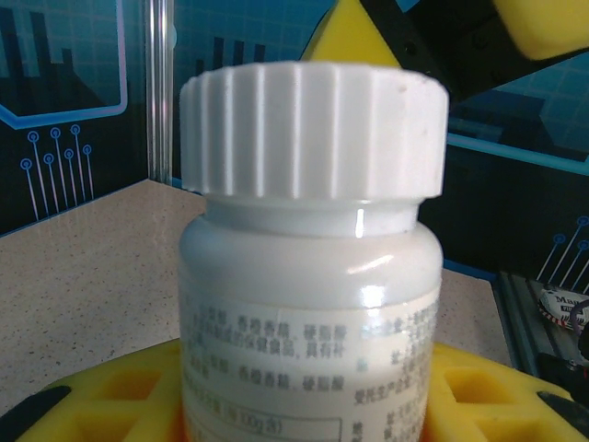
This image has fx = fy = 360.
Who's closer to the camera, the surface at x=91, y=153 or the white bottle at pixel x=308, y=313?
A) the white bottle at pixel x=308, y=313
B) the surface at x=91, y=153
A)
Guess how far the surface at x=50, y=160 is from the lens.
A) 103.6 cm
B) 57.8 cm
B)
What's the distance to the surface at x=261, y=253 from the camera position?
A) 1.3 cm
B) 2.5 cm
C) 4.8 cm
C)
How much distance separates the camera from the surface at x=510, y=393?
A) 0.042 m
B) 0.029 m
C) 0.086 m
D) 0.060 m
D)
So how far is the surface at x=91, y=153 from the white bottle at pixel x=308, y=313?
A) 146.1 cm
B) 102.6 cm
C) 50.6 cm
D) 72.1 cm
D)
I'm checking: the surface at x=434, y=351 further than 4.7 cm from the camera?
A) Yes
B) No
A)
